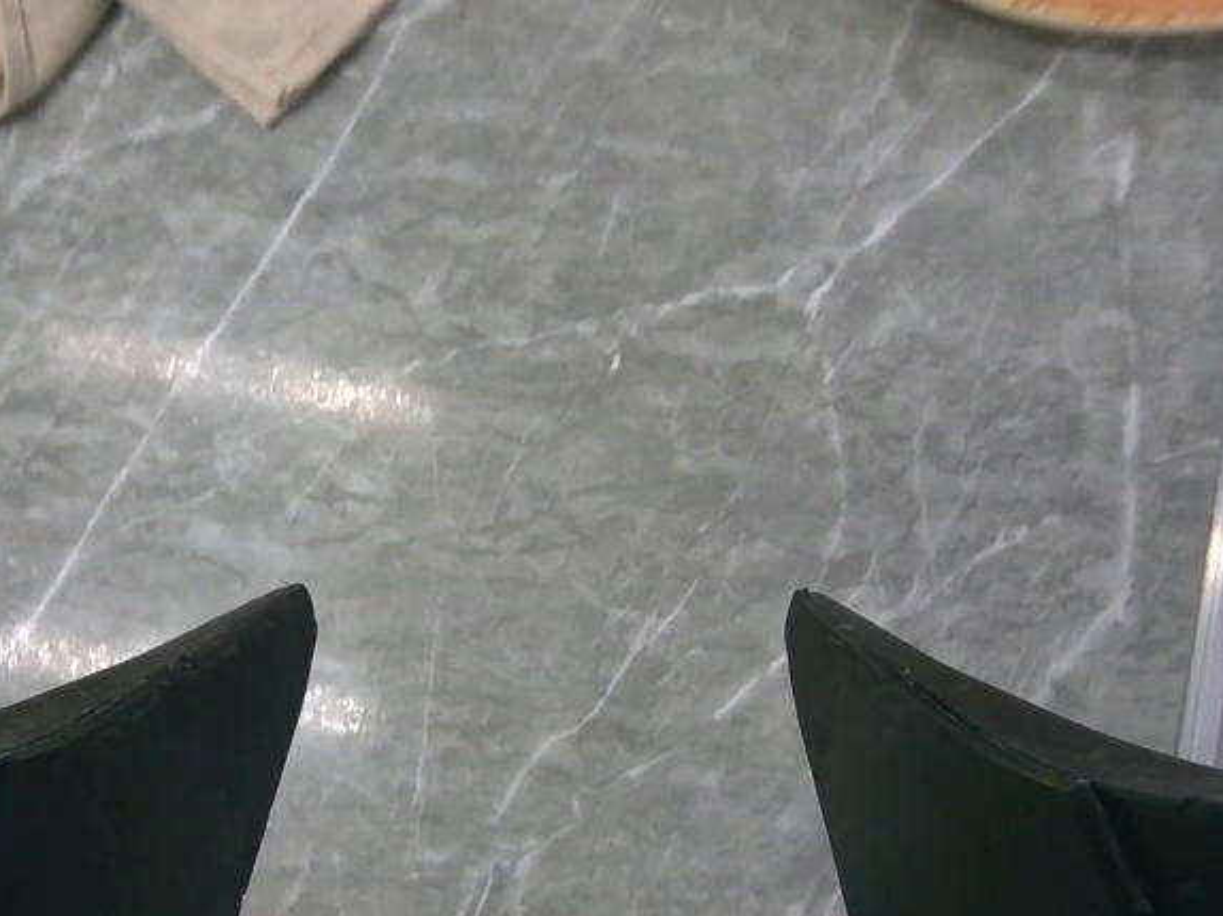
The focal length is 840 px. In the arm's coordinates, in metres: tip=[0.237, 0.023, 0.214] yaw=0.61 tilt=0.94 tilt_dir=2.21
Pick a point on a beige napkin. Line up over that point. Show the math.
Beige napkin: pixel (263, 47)
Spot straight below the gripper: (586, 582)
Error right in the picture ≈ -0.141 m
Error up in the picture ≈ 0.234 m
Picture right, in the arm's axes = (cos(yaw), sin(yaw)) = (cos(0.61), sin(0.61)) = (0.820, 0.573)
Picture up, in the arm's axes = (-sin(yaw), cos(yaw)) = (-0.573, 0.820)
Move = error right × picture right + error up × picture up = -0.141 × (0.820, 0.573) + 0.234 × (-0.573, 0.820) = (-0.250, 0.111) m
Goal = tip + move = (0.237, 0.023) + (-0.250, 0.111) = (-0.013, 0.134) m
Distance to move = √((-0.250)² + 0.111²) = 0.274 m
Lined up before moving (within 0.02 m)? 0.274 ≥ 0.02, so no
